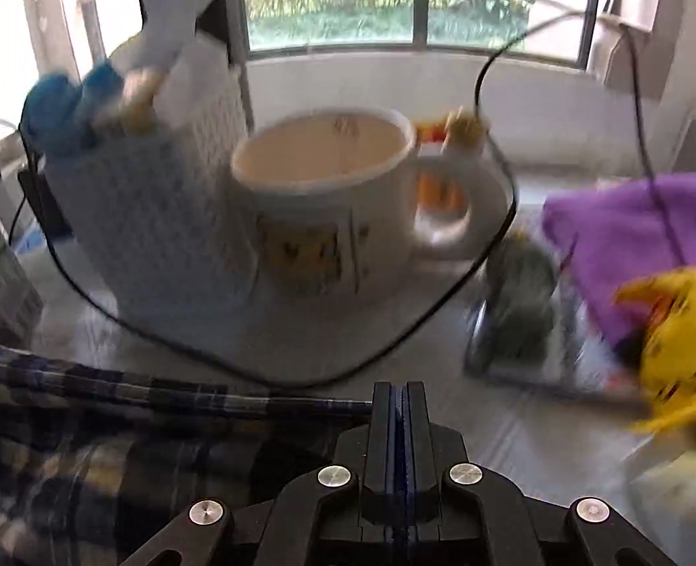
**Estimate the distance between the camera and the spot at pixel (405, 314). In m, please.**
0.208 m

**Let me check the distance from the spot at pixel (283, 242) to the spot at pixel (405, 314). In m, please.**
0.073 m

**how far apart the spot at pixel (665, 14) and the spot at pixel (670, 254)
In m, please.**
1.768 m

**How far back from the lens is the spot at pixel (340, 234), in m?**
0.180 m

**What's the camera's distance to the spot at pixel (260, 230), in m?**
0.187 m

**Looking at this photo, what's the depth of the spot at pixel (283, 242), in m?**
0.187 m

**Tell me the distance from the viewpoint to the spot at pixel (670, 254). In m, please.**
0.186 m

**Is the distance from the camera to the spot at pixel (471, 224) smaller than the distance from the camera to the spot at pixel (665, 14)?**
yes

